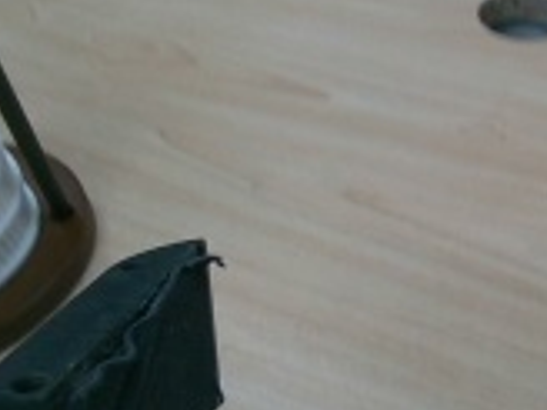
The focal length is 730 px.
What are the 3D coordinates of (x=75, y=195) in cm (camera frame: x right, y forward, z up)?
(-7.2, 29.7, 0.3)

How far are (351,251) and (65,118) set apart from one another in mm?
152

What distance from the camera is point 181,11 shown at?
0.400m

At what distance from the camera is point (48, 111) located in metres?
0.352

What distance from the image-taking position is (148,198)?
303 millimetres

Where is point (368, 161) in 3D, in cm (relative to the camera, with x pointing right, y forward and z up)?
(4.0, 29.9, 1.8)

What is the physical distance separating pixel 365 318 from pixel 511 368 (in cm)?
5.2

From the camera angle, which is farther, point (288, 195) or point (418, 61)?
point (418, 61)

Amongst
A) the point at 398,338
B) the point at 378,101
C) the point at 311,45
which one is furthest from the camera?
the point at 311,45

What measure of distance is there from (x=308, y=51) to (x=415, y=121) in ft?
0.245

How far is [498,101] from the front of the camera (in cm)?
31.5

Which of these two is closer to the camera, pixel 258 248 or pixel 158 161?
pixel 258 248

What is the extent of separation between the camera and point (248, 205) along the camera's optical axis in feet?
0.957

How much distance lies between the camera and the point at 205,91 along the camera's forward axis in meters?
0.349

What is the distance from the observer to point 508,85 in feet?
1.057

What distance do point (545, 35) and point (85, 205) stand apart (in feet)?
0.750

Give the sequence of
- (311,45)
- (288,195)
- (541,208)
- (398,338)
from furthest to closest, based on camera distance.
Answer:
(311,45) → (288,195) → (541,208) → (398,338)

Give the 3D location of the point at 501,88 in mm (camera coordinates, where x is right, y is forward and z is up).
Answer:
(105, 322, 54)

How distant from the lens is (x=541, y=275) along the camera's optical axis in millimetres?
245

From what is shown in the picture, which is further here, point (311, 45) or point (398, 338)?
point (311, 45)

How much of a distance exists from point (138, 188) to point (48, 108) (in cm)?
7.4

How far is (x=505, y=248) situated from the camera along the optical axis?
255 millimetres

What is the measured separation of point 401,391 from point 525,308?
0.053 m
